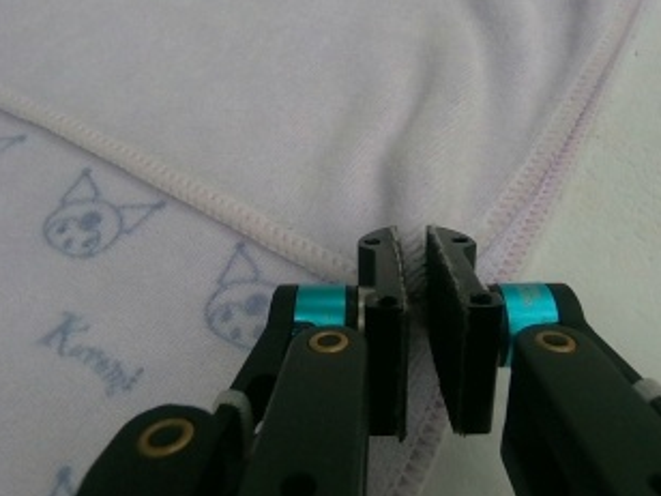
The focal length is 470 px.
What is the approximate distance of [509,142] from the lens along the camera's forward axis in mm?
136

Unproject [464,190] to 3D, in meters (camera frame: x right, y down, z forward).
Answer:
(0.038, -0.016, 0.129)

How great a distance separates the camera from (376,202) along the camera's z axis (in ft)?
0.417

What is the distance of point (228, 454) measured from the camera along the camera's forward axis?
5.7 centimetres

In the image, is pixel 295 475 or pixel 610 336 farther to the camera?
pixel 610 336

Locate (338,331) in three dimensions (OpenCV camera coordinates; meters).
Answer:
(0.001, 0.013, 0.070)

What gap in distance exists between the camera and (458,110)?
0.470 ft

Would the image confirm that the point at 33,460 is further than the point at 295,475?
Yes

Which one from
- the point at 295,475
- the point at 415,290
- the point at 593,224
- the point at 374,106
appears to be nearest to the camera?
the point at 295,475

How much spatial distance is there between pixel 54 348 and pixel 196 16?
0.125 m

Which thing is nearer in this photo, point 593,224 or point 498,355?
point 498,355

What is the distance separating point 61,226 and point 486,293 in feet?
0.374

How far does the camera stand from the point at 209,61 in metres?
0.161

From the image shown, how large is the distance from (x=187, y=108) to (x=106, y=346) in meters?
0.077

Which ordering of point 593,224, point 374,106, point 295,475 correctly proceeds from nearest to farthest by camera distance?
1. point 295,475
2. point 593,224
3. point 374,106

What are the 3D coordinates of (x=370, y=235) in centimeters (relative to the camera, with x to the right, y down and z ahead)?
(0.9, -0.3, 10.0)

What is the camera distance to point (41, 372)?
111mm

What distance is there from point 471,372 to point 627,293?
0.064 meters

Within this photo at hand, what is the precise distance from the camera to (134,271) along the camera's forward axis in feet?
0.403

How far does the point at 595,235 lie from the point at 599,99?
0.171ft

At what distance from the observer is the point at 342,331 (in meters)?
0.070

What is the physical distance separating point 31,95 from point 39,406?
10.3 centimetres

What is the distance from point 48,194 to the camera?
0.137 meters
